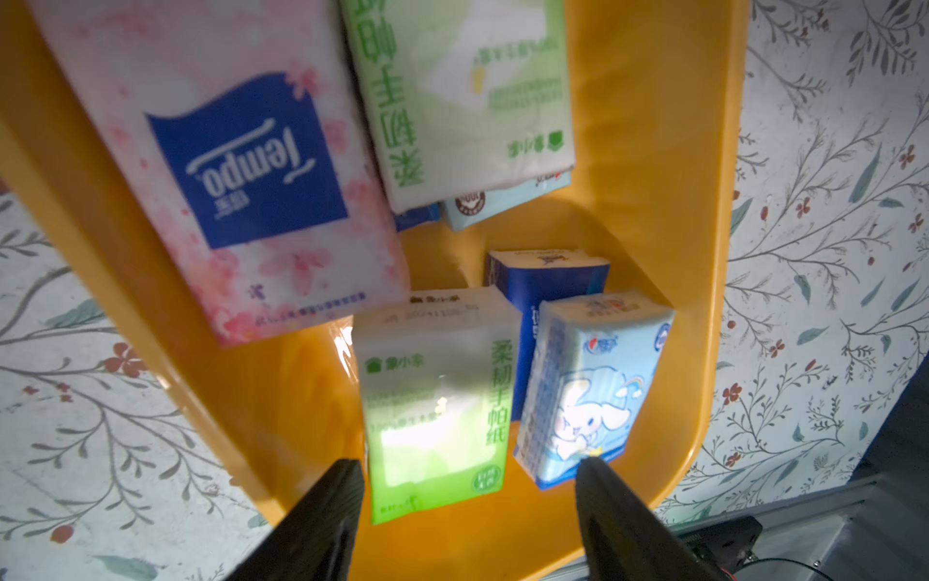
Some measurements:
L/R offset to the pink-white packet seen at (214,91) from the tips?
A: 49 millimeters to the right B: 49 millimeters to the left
B
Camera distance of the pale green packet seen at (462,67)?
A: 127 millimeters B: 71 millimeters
B
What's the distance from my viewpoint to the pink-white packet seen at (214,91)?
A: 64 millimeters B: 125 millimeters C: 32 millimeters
A
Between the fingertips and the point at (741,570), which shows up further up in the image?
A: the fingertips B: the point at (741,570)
A
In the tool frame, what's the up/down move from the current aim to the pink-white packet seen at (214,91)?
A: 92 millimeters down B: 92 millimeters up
B
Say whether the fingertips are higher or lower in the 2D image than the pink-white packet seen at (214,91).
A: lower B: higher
A
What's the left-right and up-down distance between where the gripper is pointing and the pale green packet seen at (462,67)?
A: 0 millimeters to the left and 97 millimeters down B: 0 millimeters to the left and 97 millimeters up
B
